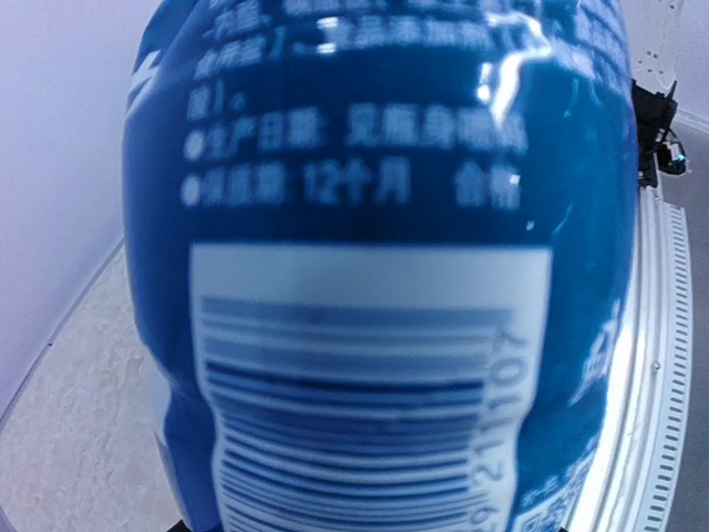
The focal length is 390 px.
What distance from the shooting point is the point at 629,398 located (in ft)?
1.06

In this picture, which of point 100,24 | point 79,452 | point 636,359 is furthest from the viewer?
point 100,24

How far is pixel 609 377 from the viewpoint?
0.34 metres

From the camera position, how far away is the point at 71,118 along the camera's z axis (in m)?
0.46

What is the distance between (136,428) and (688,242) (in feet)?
2.52

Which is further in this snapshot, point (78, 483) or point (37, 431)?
point (37, 431)

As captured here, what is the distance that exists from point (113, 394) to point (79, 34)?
523 mm

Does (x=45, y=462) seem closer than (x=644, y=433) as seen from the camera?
No

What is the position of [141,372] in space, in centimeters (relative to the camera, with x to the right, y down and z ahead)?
(-27.5, 13.6, 43.8)

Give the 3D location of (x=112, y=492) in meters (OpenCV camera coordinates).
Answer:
(-0.287, 0.266, 0.345)

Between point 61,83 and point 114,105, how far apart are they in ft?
0.36

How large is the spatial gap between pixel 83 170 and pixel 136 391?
358 mm

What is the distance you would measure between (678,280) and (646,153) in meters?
0.24

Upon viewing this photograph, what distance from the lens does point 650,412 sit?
12.15 inches

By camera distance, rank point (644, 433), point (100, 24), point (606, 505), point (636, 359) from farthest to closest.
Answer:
point (100, 24) → point (636, 359) → point (644, 433) → point (606, 505)

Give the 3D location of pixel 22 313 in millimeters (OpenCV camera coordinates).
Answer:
(-526, 73, 457)

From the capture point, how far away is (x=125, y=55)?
1.639 feet

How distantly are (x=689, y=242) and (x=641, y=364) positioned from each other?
0.22 metres

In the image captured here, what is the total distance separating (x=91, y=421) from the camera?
1.320ft

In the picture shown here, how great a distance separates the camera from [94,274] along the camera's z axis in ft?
1.87

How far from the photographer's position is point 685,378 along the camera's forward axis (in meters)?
0.32

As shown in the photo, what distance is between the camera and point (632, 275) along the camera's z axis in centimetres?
40.6

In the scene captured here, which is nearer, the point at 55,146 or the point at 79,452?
the point at 79,452
